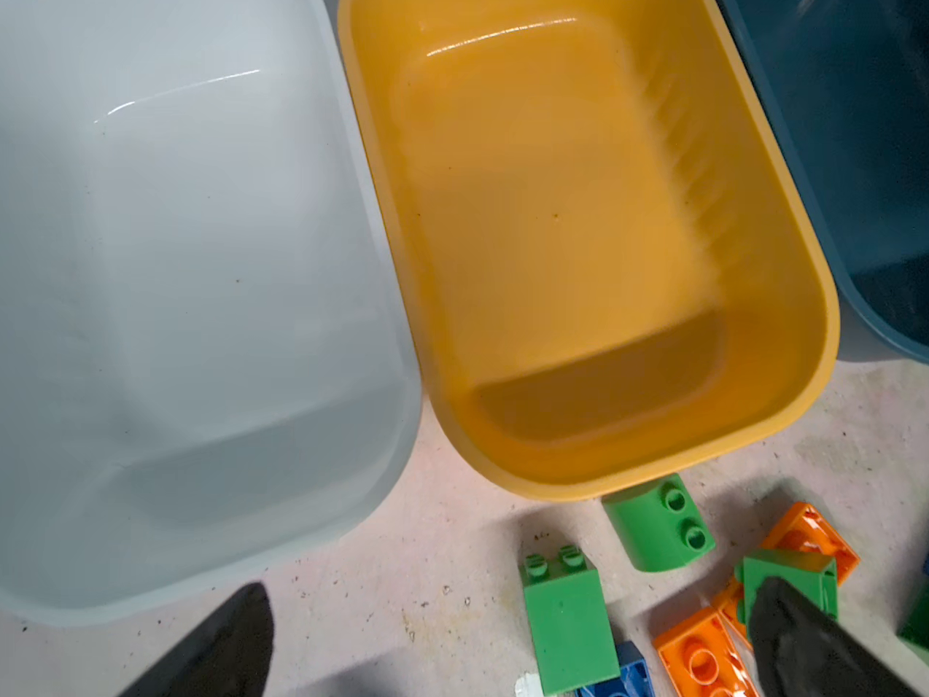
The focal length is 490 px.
Query: For the green brick located at <652, 512> to end up horizontally centred in the image, which way sideways does it need to move?
Result: left
Query: Quick check: if the gripper pushes 0.04 metres straight ahead, do the fingertips stop short of the green brick located at <652, 512>?
Result: yes
